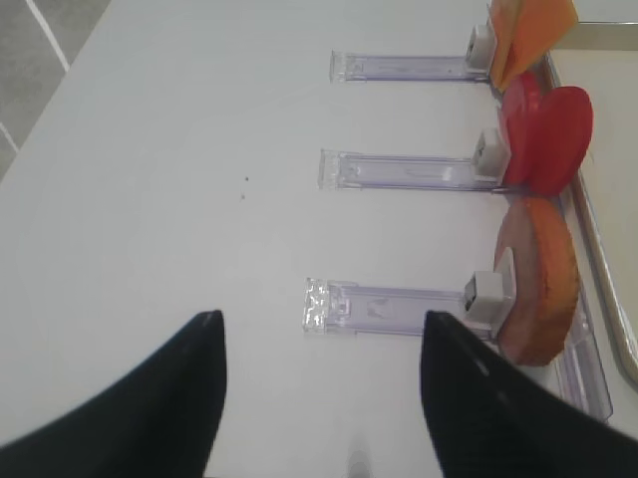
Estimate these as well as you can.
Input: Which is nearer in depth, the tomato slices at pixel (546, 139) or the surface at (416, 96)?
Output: the tomato slices at pixel (546, 139)
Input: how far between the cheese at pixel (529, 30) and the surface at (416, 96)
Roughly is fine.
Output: 11 cm
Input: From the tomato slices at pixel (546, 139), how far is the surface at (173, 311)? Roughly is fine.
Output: 28 cm
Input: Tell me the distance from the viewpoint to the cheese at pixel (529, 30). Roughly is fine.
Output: 43 cm
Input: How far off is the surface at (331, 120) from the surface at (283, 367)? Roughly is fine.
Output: 23 cm
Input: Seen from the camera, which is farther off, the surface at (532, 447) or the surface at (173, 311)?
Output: the surface at (173, 311)
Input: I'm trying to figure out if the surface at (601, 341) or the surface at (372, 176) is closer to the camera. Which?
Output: the surface at (601, 341)
